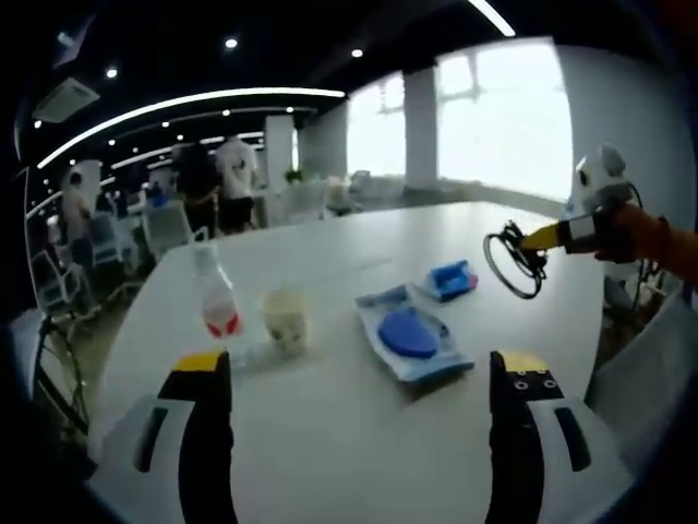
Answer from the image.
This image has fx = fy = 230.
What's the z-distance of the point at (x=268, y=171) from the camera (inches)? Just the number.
196.0
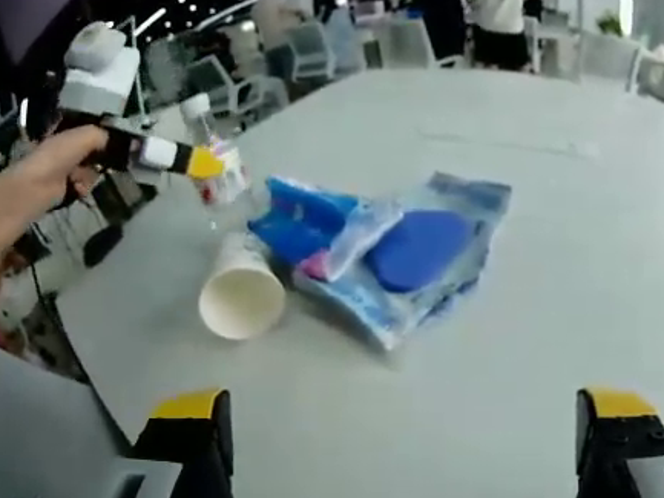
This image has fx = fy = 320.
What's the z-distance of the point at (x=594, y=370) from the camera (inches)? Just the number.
6.2
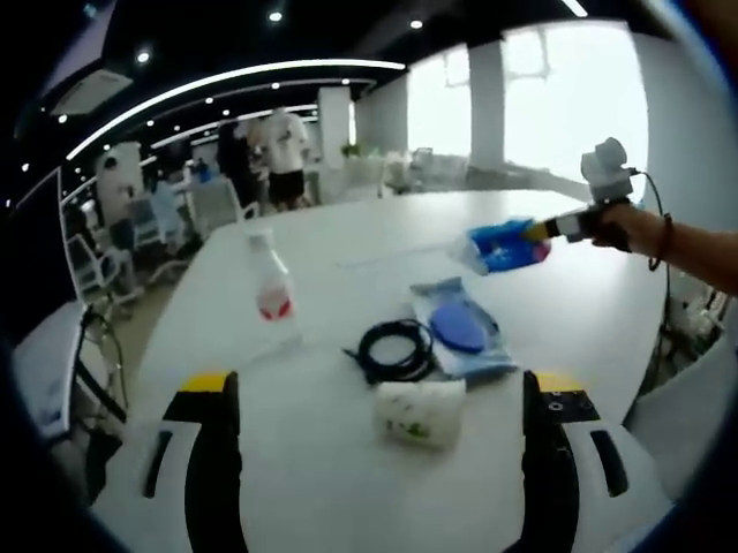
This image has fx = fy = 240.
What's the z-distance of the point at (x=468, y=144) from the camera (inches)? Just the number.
114.9
